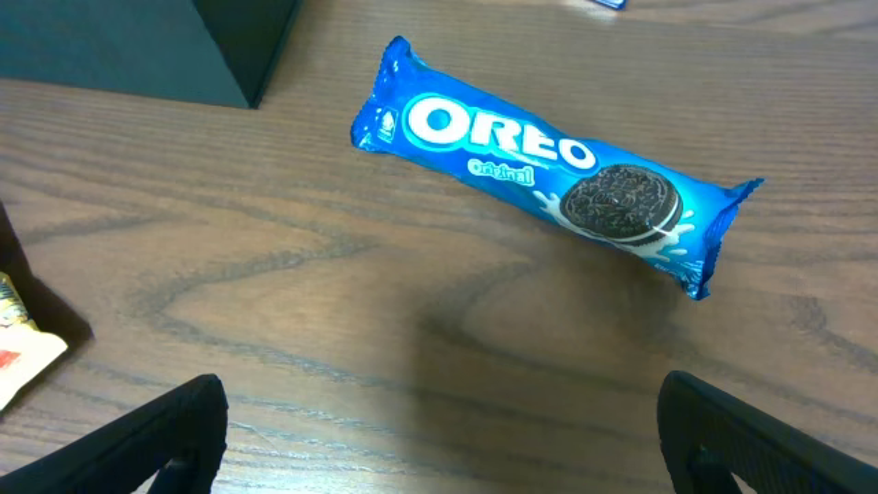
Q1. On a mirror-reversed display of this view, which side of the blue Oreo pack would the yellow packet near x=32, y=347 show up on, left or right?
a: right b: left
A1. a

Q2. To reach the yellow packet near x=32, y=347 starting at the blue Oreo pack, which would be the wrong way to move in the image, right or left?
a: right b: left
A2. a

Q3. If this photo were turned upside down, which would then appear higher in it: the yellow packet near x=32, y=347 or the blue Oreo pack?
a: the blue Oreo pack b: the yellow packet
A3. b

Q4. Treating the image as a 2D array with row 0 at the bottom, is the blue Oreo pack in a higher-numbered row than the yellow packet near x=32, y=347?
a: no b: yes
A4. b

